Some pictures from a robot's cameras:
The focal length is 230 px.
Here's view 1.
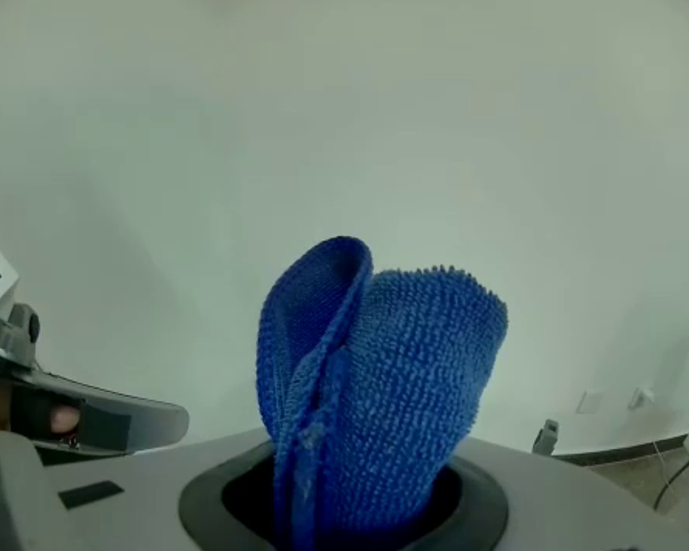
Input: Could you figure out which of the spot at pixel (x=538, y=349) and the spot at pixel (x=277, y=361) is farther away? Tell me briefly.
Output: The spot at pixel (x=538, y=349) is further away.
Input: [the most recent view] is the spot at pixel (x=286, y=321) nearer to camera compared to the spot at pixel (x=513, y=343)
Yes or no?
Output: yes
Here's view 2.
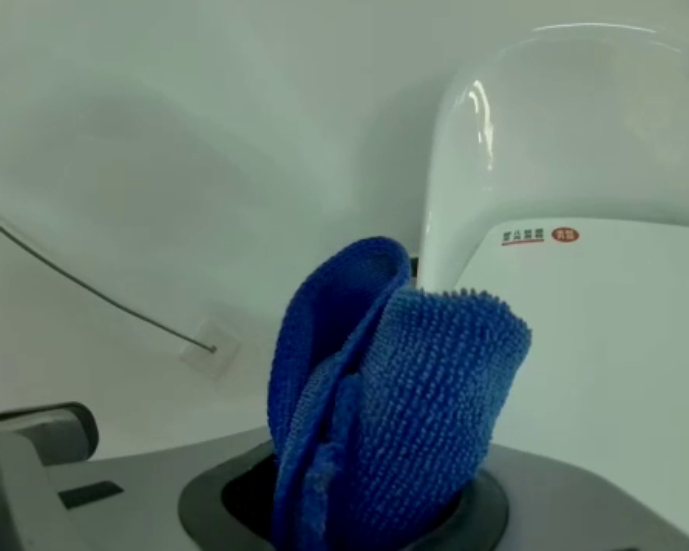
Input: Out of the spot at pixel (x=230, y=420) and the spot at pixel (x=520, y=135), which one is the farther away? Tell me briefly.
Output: The spot at pixel (x=230, y=420), by depth.
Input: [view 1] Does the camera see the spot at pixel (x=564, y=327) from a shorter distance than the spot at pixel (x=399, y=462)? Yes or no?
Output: no
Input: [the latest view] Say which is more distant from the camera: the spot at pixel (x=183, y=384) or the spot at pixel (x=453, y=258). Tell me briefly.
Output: That would be the spot at pixel (x=183, y=384).
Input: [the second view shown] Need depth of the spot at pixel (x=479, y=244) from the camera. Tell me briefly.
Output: Roughly 20.2 centimeters from the viewpoint.
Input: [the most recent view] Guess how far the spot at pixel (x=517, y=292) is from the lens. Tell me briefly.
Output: The spot at pixel (x=517, y=292) sits about 14.9 centimeters away.
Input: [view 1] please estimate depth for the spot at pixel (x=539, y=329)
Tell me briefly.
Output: Roughly 52.8 centimeters from the viewpoint.
